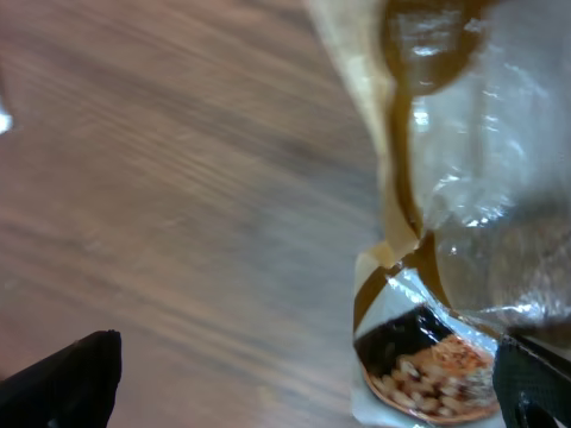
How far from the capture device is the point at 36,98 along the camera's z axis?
0.525 feet

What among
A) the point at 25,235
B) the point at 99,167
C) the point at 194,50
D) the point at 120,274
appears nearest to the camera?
the point at 194,50

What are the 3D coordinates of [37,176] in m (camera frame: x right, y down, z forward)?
(-0.114, -0.017, 0.183)

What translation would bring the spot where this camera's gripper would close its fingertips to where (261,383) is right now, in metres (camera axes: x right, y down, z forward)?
(-0.016, 0.046, 0.089)

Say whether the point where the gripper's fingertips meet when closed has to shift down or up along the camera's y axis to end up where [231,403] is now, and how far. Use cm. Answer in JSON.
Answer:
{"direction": "down", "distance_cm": 6.4}

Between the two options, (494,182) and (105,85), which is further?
(105,85)

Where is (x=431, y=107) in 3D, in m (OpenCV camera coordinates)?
(0.039, -0.028, 0.100)

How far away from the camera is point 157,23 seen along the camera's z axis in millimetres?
123

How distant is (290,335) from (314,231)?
53mm

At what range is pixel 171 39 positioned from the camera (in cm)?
12.3

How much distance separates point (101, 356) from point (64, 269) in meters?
0.140

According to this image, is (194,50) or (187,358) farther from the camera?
(187,358)

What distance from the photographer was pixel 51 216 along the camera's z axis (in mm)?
192

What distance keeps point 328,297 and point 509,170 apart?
76 mm

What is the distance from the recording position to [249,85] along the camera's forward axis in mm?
119

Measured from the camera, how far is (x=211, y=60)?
121mm

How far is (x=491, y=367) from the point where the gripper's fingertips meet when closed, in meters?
0.051

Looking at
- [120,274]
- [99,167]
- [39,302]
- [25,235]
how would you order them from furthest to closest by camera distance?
1. [39,302]
2. [25,235]
3. [120,274]
4. [99,167]

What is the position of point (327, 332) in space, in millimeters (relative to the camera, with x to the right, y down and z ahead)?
(17, 47, 152)

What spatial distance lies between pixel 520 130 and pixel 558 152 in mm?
11

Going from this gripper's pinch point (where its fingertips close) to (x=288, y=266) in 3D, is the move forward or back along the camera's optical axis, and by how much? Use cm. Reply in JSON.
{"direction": "forward", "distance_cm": 5.0}

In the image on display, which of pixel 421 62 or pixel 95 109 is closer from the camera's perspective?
pixel 421 62

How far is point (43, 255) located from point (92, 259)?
3.7 cm

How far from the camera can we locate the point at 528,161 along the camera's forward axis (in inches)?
3.70

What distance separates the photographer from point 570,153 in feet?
0.295

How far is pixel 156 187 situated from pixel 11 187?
0.093 m

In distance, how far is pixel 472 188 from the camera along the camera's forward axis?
101 mm
